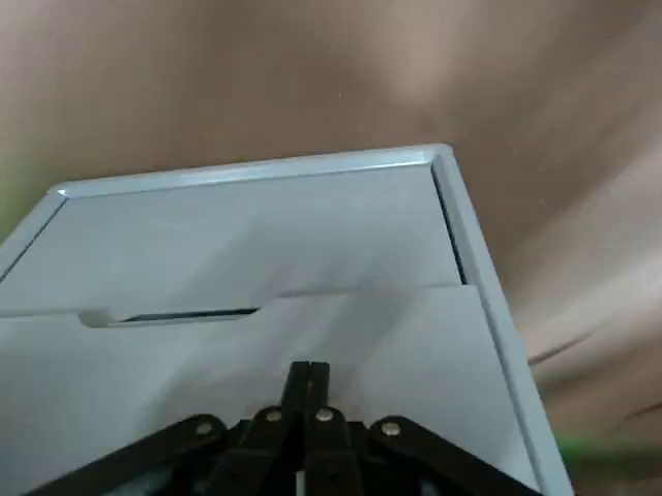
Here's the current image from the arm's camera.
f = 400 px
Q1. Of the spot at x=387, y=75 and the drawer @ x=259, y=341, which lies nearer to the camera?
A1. the drawer @ x=259, y=341

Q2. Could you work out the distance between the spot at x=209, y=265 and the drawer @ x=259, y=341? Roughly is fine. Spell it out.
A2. nine centimetres

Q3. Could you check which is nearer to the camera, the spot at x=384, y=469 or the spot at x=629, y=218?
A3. the spot at x=384, y=469

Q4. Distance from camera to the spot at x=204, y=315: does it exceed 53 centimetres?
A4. no

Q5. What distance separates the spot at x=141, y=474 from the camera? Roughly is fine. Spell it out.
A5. nine centimetres

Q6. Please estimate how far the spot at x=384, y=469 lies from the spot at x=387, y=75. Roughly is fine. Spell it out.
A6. twenty-six centimetres

